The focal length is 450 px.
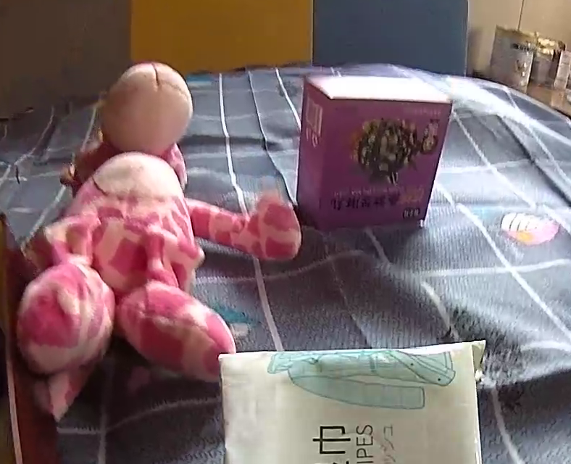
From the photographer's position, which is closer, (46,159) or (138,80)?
(138,80)

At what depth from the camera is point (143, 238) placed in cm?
22.6

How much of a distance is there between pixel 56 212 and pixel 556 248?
0.495 meters

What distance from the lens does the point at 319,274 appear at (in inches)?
11.79

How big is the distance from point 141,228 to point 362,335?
0.454 ft

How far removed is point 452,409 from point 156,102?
291 millimetres

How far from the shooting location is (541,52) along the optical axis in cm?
118.6

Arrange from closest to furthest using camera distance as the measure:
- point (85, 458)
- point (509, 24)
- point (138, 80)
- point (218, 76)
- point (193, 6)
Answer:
point (85, 458)
point (138, 80)
point (218, 76)
point (193, 6)
point (509, 24)

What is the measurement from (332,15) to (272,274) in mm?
773

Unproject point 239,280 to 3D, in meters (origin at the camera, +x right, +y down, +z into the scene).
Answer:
(-0.031, 0.032, 0.303)

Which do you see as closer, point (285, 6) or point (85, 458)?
point (85, 458)

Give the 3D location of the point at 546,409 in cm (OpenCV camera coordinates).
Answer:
(14.1, 8.9, 19.6)

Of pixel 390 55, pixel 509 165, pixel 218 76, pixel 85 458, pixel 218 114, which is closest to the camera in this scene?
pixel 85 458

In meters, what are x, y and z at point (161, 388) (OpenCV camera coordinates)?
(-0.067, 0.078, 0.217)

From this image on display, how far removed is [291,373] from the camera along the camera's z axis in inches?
4.24

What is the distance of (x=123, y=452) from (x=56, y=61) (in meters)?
0.914

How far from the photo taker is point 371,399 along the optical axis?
0.099 metres

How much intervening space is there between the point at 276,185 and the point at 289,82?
1.308 ft

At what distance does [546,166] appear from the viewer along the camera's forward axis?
1.662 feet

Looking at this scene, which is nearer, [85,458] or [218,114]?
[85,458]

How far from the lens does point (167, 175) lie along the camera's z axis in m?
0.268

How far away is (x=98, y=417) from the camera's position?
0.208 m

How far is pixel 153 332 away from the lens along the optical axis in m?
0.196
